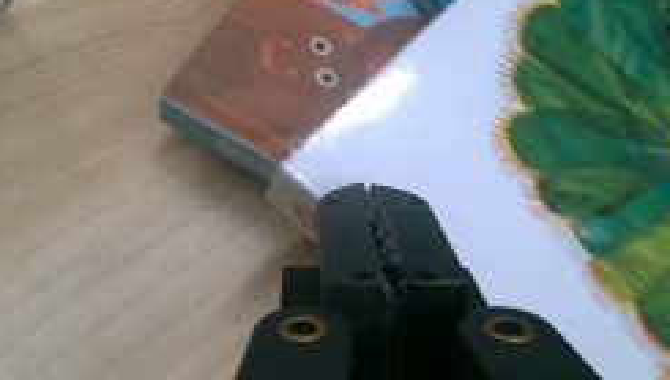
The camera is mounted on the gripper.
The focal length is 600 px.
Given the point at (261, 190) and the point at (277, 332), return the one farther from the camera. the point at (261, 190)
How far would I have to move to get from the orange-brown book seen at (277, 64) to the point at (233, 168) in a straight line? 1.2 inches
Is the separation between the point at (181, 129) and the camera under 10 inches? yep
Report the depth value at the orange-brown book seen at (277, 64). 5.9 inches
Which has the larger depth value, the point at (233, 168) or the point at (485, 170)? the point at (233, 168)
